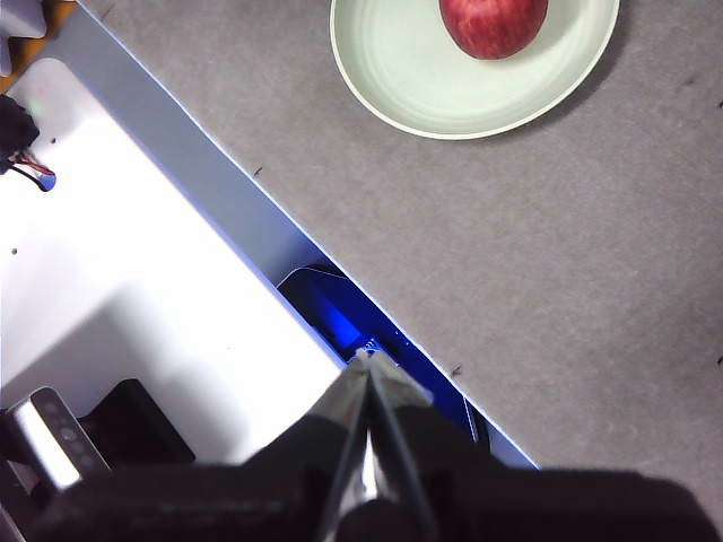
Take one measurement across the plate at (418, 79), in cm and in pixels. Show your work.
Actual span ≈ 17.5 cm
Edge pixels: (339, 70), (591, 70)
Span in pixels = 591 - 339 = 252 px
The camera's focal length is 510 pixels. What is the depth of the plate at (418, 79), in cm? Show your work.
Distance from the camera = focal length × actual span / span in pixels = 510 × 17.5 / 252 = 35.4 cm
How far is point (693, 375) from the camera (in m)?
0.321
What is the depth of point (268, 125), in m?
0.411
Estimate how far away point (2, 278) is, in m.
0.452
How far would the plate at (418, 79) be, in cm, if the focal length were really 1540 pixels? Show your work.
Distance from the camera = focal length × actual span / span in pixels = 1540 × 17.5 / 252 = 106.9 cm
